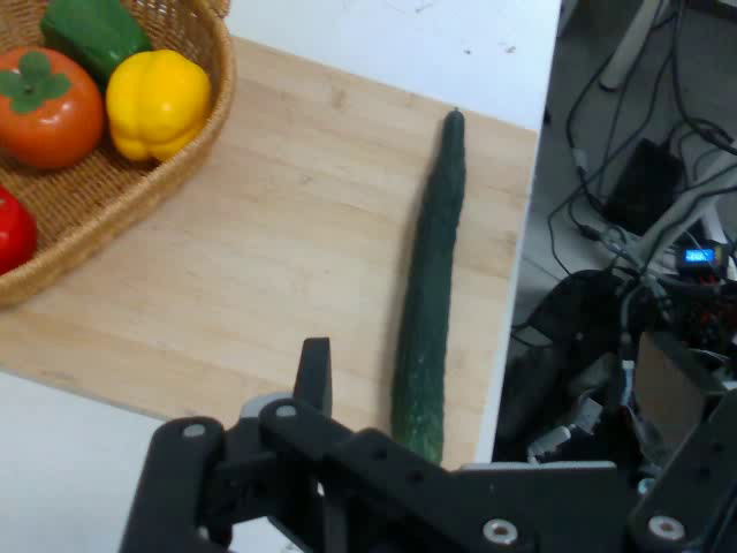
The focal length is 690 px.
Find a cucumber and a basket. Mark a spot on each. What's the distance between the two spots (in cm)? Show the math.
Cucumber: pixel (428, 300), depth: about 51.9 cm
Basket: pixel (138, 196), depth: about 47.7 cm
Difference across the image: about 21.4 cm
Depth difference = 51.9 - 47.7 = 4.2 cm
Straight-line distance = sqrt(difference across the image^2 + depth difference^2) = sqrt(21.4^2 + 4.2^2) = 21.8 cm
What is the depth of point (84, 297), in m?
0.52
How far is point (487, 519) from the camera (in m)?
0.10
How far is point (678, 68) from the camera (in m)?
1.73
